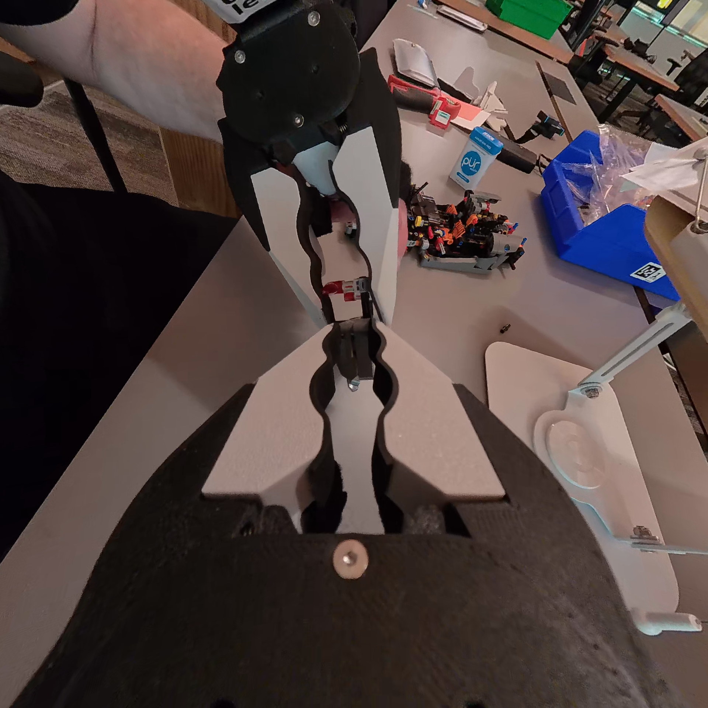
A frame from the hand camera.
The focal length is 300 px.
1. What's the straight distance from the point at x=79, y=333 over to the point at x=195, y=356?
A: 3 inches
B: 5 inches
B
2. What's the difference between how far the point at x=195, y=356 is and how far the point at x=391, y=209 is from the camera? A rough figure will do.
3 inches.
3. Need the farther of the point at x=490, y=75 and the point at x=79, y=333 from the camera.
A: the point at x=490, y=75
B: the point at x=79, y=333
A
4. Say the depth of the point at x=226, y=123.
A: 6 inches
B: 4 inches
A
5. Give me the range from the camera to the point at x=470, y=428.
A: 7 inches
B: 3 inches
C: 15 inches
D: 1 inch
B
